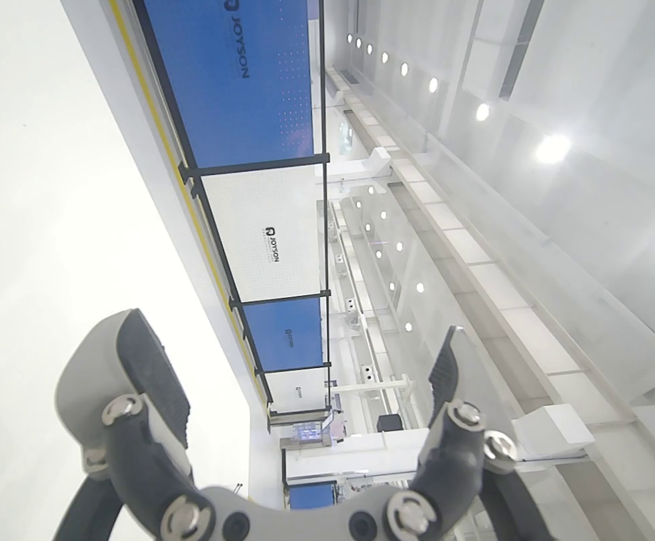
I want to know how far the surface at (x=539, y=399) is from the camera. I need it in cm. approximately 366 cm
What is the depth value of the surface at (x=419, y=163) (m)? approximately 6.00 m
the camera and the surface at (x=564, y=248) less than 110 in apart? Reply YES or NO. NO
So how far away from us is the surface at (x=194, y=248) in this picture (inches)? approximately 85 in
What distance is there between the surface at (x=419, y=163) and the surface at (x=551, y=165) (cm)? approximately 243 cm
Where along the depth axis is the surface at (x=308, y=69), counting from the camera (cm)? approximately 176 cm
